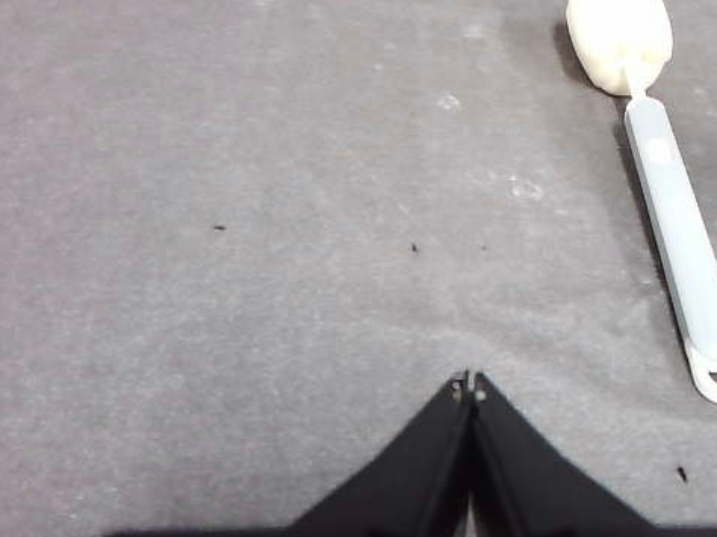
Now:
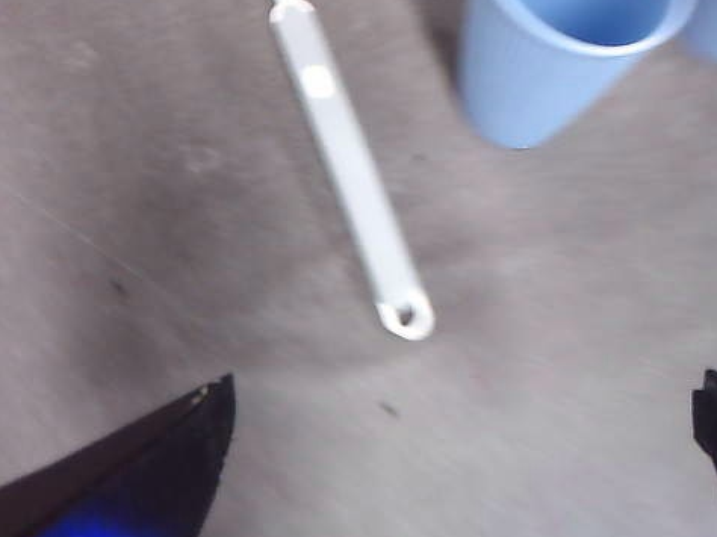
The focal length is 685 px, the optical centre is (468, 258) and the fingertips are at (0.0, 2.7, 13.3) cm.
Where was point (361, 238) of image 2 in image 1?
[682, 285]
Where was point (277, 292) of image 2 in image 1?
[571, 307]
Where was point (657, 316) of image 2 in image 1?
out of view
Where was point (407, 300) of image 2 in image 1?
out of view
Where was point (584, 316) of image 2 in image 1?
out of view
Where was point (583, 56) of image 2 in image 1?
out of view
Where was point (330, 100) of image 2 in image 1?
[668, 167]
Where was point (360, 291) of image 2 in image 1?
[665, 340]
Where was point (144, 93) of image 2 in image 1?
[490, 136]
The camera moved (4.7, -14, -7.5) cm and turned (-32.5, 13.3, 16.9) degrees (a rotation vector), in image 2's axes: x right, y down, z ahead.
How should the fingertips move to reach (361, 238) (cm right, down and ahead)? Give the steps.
In image 1: (682, 285)
Lens distortion: small
Without the rotation = (682, 285) rotated by (32.5, -13.3, -16.9) degrees = (471, -180)
Disparity in y = -180 − 238 = -418 px
Pixels from centre = -180 − 258 = -438 px
Depth = (focal length × move down − pixels from centre × move ahead) / disparity = (685 × (-14) − (-438) × (-7.5)) / (-418) = (-9590 − 3285) / (-418) = -12875 / (-418) = 30.8 cm
Right of the camera = (x − centre x) × depth / focal length = (361 − 468) × 30.8 / 685 = -4.8 cm
Down from the camera = (y − centre y) × depth / focal length = (238 − 258) × 30.8 / 685 = -0.9 cm
From the fingertips = (right, down, depth) − fingertips = (-4.8, -0.9, 30.8) − (0.0, 2.7, 13.3) = (-4.8, -3.6, 17.5) cm
Would the fingertips close on that exact spot? no
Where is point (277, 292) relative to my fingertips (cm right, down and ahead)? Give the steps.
In image 1: (571, 307)
Lens distortion: small
Without the rotation = (571, 307) rotated by (32.5, -13.3, -16.9) degrees = (359, -120)
Disparity in y = -120 − 292 = -412 px
Pixels from centre = -120 − 258 = -378 px
Depth = (focal length × move down − pixels from centre × move ahead) / disparity = (685 × (-14) − (-378) × (-7.5)) / (-412) = (-9590 − 2835) / (-412) = -12425 / (-412) = 30.2 cm
Right of the camera = (x − centre x) × depth / focal length = (277 − 468) × 30.2 / 685 = -8.4 cm
Down from the camera = (y − centre y) × depth / focal length = (292 − 258) × 30.2 / 685 = 1.5 cm
From the fingertips = (right, down, depth) − fingertips = (-8.4, 1.5, 30.2) − (0.0, 2.7, 13.3) = (-8.4, -1.2, 16.9) cm
Would the fingertips close on that exact spot? no
